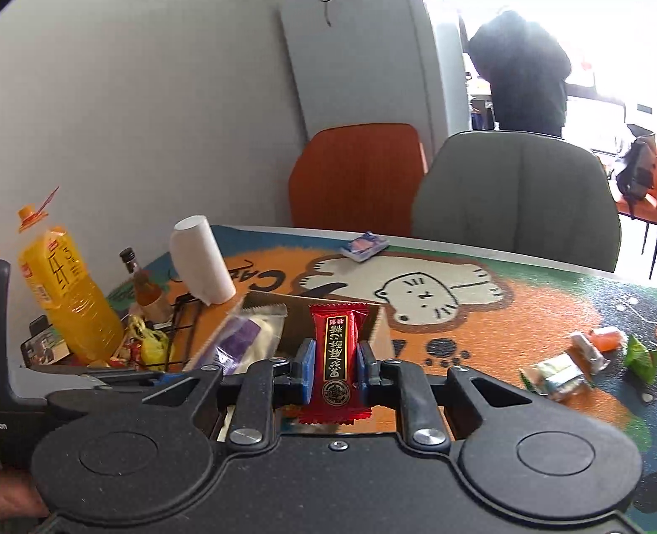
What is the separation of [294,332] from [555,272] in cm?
40.5

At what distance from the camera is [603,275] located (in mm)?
359

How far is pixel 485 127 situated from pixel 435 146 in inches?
34.09

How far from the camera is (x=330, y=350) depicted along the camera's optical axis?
0.421 ft

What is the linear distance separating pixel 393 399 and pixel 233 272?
547 millimetres

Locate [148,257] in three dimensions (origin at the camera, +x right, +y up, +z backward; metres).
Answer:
(-0.490, 0.028, -0.752)

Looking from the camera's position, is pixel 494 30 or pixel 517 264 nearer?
pixel 517 264

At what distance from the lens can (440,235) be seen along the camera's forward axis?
0.65 m

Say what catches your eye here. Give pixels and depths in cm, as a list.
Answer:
- cat-patterned bench (518, 322): 34.3 cm
- small red candy packet (334, 360): 12.4 cm

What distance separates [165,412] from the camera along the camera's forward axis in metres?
0.06

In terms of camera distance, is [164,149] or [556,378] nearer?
[556,378]

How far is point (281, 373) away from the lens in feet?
0.33

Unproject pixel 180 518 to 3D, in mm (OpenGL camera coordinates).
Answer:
(-24, -39, -33)

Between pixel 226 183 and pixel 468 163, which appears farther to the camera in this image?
pixel 226 183

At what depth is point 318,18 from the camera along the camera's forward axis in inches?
31.21

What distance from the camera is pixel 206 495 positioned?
0.04 meters

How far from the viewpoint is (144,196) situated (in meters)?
0.71

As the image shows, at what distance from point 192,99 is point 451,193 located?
29.43 inches
